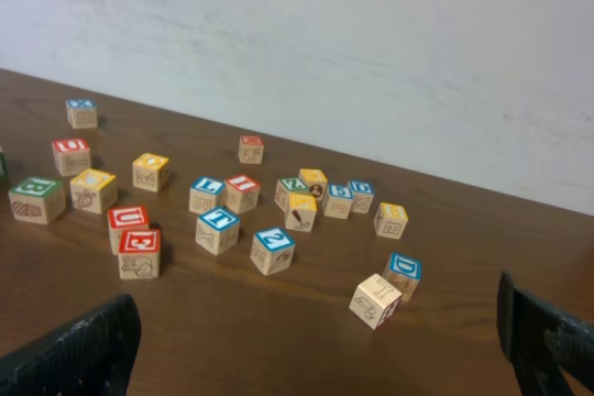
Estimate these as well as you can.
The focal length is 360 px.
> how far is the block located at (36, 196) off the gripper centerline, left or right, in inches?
left 9.7 in
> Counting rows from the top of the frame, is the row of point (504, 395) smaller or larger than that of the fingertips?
larger
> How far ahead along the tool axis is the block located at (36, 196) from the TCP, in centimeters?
21.0 cm
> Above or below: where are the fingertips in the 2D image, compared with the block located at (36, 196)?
below
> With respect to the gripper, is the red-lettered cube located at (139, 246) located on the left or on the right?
left
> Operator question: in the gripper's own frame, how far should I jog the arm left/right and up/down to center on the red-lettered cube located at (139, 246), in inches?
left 5.7 in, down 3.4 in
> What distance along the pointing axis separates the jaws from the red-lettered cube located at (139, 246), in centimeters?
17.4 cm
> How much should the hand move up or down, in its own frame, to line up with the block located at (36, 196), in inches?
down 2.3 in
